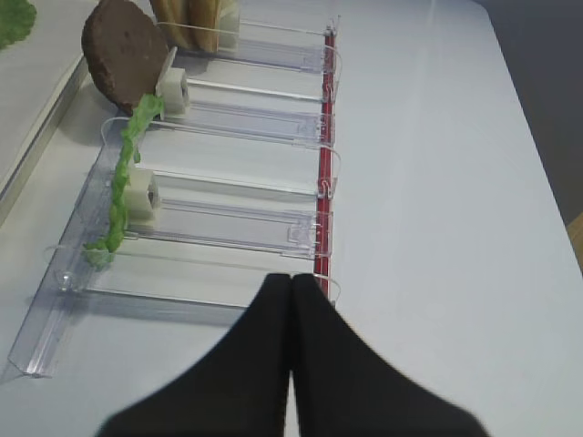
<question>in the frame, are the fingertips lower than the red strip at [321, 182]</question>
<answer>Yes.</answer>
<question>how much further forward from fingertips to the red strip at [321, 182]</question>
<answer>Still 0.249 metres.</answer>
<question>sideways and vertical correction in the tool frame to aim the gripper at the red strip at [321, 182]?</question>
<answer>It's 0.025 metres to the right and 0.052 metres down in the gripper's frame.</answer>
